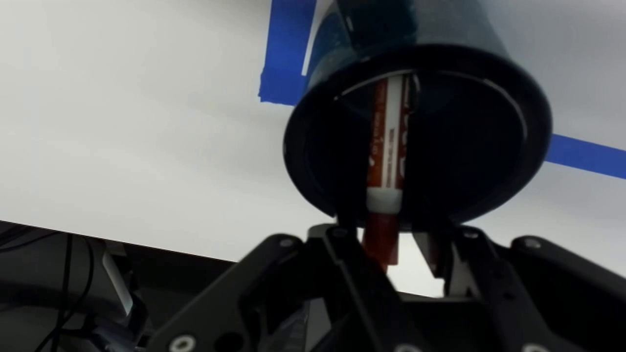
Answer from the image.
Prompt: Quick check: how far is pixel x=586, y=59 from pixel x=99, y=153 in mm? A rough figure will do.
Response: 349

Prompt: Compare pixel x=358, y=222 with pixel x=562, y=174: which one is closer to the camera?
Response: pixel x=358, y=222

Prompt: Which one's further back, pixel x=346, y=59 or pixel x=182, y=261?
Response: pixel x=182, y=261

